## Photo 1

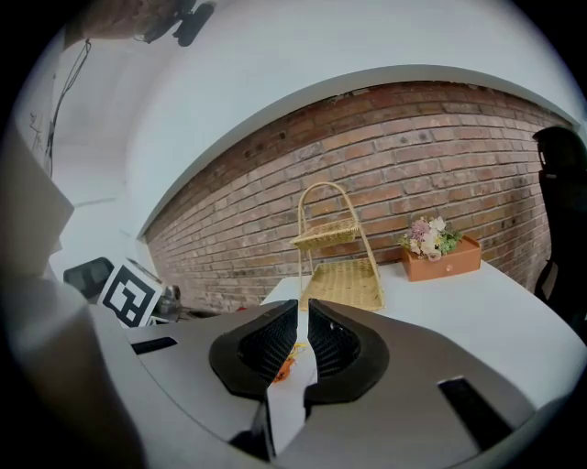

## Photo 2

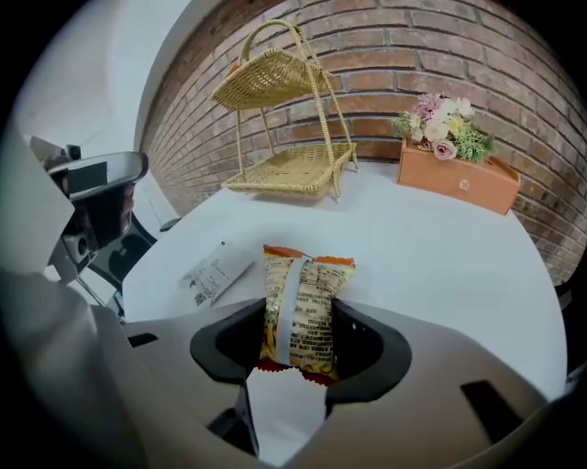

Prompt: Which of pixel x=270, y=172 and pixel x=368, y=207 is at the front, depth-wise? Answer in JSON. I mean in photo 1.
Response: {"result": "pixel x=368, y=207"}

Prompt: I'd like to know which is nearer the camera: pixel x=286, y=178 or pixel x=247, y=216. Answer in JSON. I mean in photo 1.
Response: {"result": "pixel x=286, y=178"}

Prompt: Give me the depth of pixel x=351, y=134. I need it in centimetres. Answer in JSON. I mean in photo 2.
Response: {"result_cm": 31.8}

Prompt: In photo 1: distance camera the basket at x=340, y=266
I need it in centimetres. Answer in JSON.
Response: {"result_cm": 51.1}

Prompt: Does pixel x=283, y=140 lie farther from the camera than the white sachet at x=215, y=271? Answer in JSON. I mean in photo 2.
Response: {"result": true}

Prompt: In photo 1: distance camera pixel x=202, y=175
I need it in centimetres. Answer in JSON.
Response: {"result_cm": 71.8}

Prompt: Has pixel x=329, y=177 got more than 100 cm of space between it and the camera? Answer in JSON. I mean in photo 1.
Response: {"result": false}

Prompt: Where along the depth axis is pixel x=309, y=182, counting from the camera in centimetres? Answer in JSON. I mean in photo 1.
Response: {"result_cm": 52.9}

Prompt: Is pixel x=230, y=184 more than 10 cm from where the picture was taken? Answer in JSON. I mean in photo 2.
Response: {"result": true}

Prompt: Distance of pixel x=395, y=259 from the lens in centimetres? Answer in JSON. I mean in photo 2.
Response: {"result_cm": 12.4}

